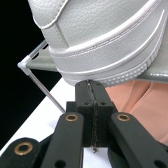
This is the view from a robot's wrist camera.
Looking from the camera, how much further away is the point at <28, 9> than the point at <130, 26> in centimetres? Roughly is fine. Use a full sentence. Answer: From the camera, the point at <28, 9> is more distant than the point at <130, 26> by 96 cm.
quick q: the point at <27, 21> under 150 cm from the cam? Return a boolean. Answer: True
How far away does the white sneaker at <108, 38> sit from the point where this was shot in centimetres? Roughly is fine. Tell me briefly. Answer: The depth of the white sneaker at <108, 38> is 9 cm.
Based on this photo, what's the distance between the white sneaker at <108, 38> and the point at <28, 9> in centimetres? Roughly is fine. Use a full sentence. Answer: Measured in 3D, the distance from the white sneaker at <108, 38> to the point at <28, 9> is 115 cm.
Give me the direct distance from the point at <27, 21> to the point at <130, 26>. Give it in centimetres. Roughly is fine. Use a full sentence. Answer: In the real scene, the point at <27, 21> and the point at <130, 26> are separated by 114 cm, point to point.
